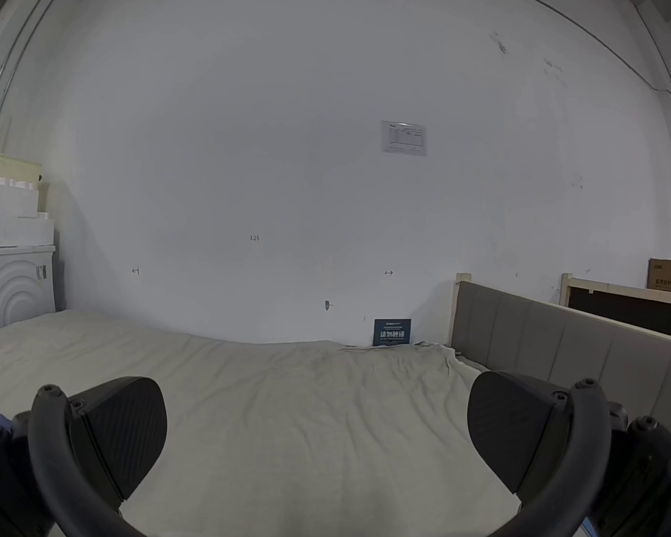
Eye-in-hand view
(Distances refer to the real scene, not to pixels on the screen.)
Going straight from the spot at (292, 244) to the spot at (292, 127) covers twenty-two inches.
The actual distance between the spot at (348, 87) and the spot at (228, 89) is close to twenty-four inches.
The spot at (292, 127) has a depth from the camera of forty-five inches.
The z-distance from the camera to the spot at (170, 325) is forty-six inches.
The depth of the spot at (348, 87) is forty-five inches.
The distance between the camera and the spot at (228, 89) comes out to forty-three inches.
